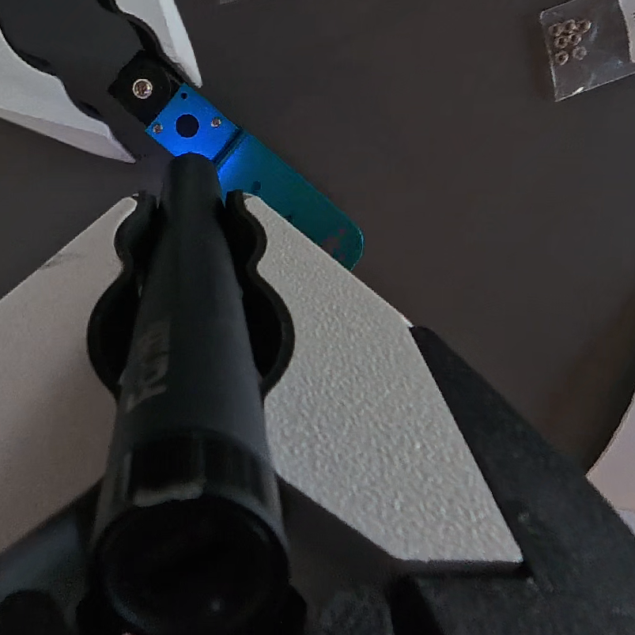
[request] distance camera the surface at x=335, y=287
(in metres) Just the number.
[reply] 0.106
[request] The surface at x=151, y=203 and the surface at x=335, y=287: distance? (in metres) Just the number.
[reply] 0.044
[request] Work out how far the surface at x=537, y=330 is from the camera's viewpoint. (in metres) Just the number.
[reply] 0.338
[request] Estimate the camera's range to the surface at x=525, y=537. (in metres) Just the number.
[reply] 0.074
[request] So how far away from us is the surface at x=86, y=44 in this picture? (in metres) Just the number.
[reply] 0.244
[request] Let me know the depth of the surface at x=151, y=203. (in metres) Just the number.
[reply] 0.123
